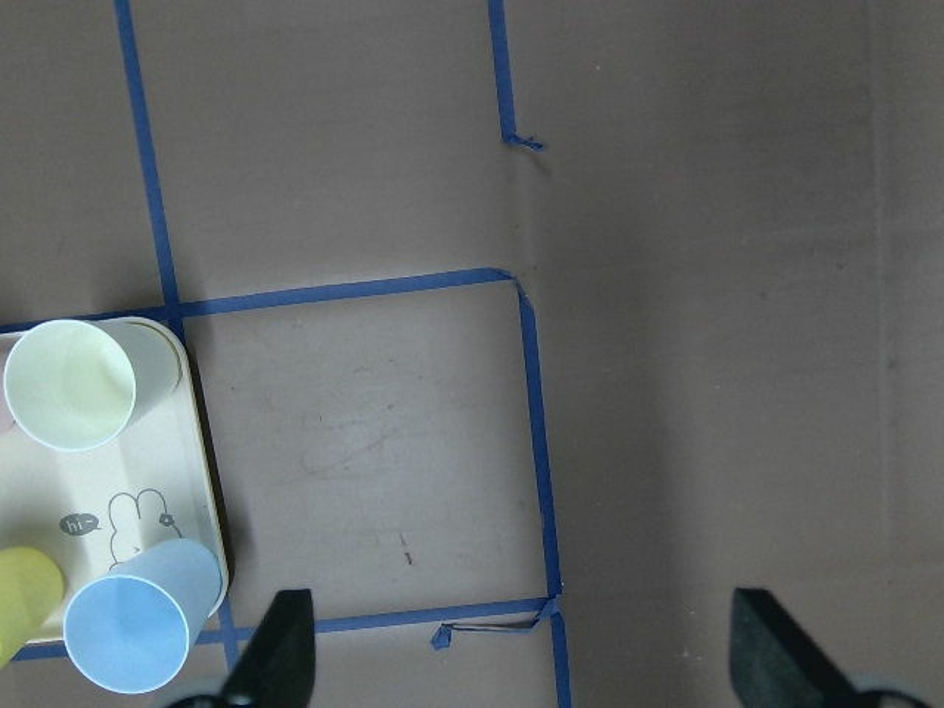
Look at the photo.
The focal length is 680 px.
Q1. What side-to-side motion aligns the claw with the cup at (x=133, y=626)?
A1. Best guess: 0.246 metres left.

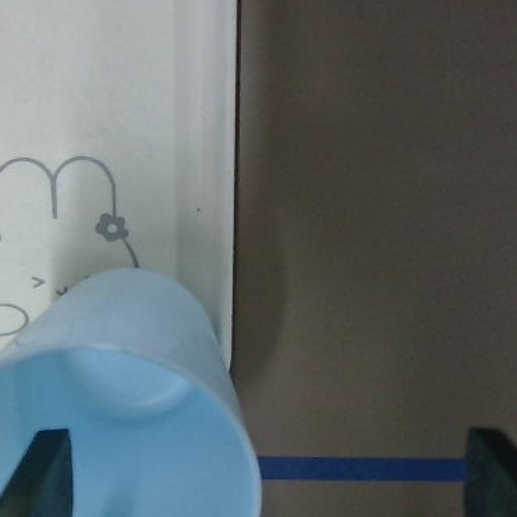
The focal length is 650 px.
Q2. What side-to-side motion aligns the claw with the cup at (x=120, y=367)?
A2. Best guess: 0.050 metres left.

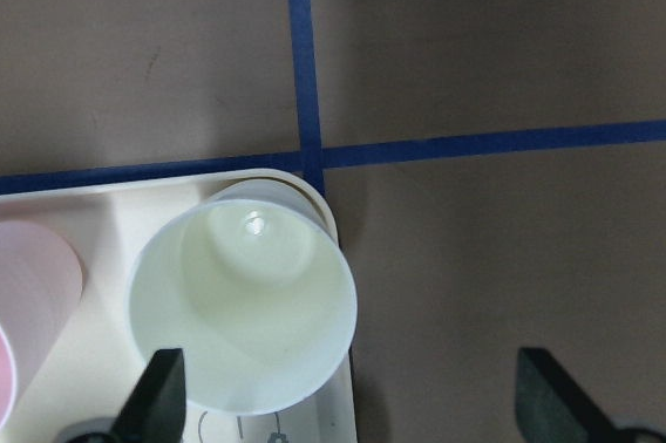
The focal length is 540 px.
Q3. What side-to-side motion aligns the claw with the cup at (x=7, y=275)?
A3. Best guess: 0.126 metres left.

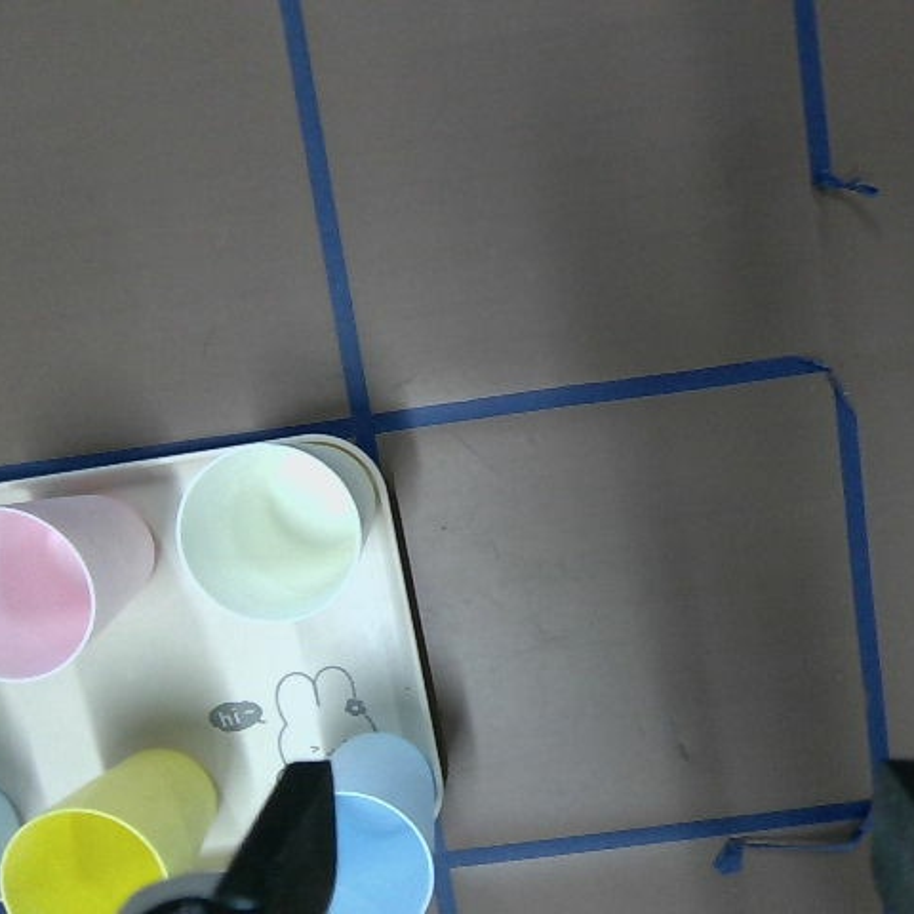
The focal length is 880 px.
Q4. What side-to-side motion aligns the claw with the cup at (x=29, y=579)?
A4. Best guess: 0.263 metres left.

